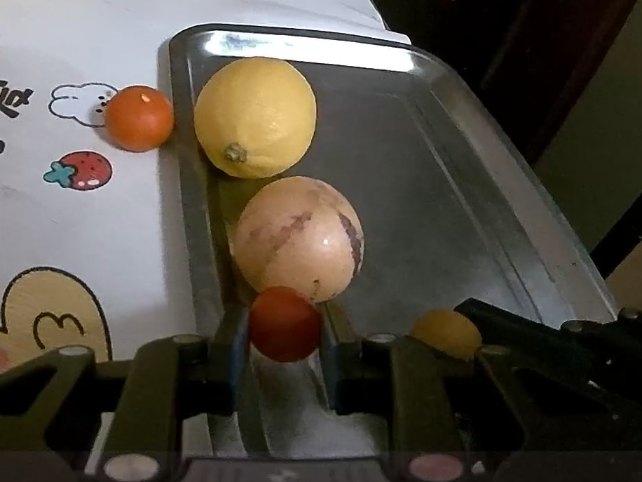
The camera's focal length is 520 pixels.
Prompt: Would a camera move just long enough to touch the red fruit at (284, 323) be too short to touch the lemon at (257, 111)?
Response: yes

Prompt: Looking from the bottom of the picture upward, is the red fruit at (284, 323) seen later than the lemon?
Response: no

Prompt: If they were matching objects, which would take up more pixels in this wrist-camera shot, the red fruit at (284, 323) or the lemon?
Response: the red fruit

